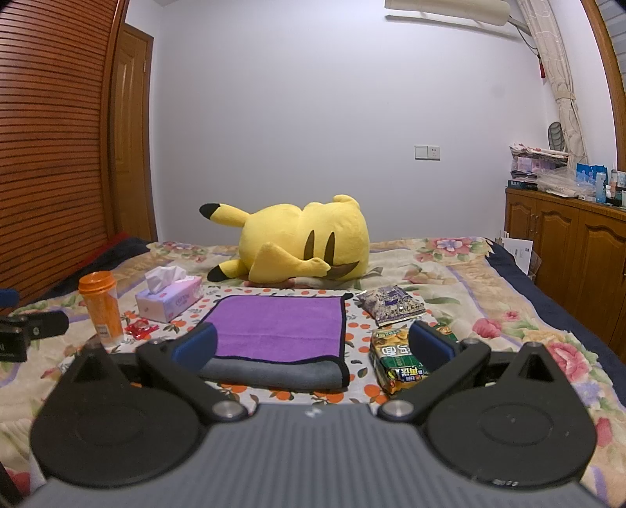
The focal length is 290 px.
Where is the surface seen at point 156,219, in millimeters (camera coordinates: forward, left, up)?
(2056, 1258, 293)

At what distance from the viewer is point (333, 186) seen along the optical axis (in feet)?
6.013

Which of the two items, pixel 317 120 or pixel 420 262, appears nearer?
pixel 420 262

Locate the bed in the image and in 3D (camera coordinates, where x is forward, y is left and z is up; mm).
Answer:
(489,297), at (663, -464, -109)

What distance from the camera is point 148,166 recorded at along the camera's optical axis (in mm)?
1873

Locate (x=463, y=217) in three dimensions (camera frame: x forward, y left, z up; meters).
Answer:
(1.770, -1.012, 0.263)

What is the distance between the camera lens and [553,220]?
1.135m

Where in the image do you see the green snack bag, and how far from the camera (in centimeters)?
(395, 364), 36.8 centimeters

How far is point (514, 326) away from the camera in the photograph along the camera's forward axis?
515 millimetres

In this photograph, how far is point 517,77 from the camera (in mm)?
1403

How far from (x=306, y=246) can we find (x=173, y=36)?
7.292 ft

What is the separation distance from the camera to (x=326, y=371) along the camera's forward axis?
38.3 cm

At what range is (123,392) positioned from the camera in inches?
2.07

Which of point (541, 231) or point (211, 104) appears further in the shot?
point (211, 104)

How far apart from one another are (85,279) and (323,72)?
1.807 meters

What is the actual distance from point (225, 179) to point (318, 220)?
1.326m

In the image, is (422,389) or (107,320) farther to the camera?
(107,320)

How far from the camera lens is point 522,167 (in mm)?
1456

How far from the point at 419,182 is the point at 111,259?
174.6 cm
